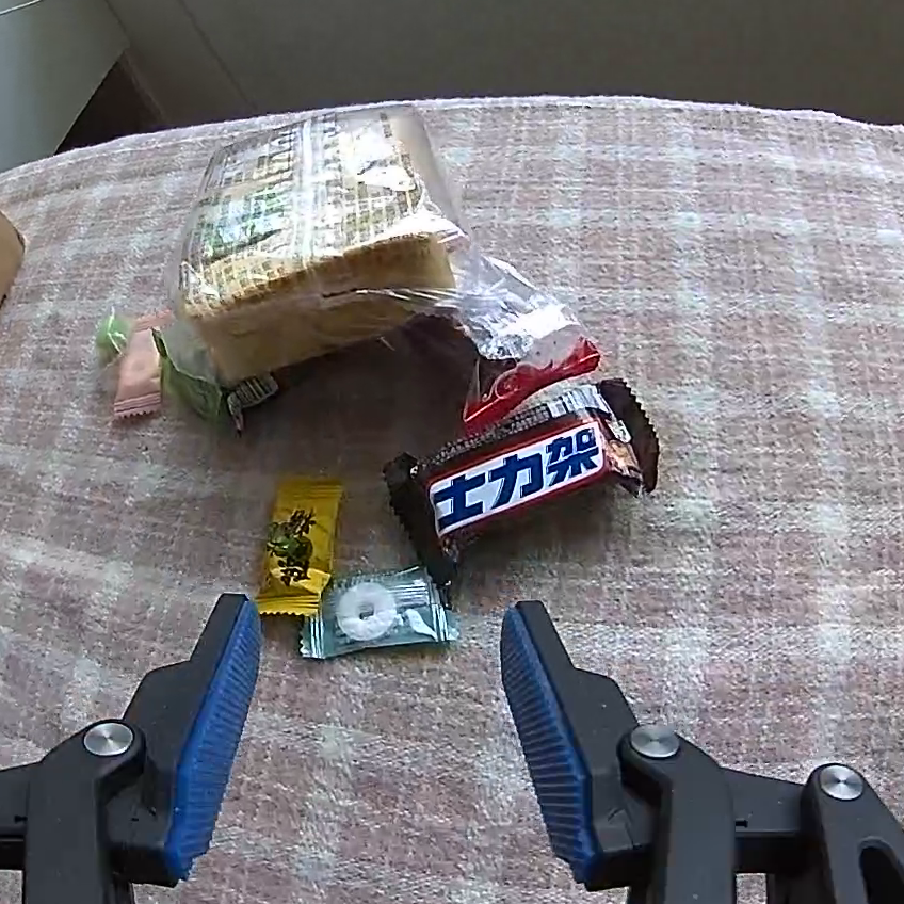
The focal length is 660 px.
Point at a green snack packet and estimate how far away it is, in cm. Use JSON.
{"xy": [366, 610], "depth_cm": 19.0}
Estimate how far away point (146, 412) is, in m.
0.246
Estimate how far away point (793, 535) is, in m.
0.167
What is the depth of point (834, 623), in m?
0.152
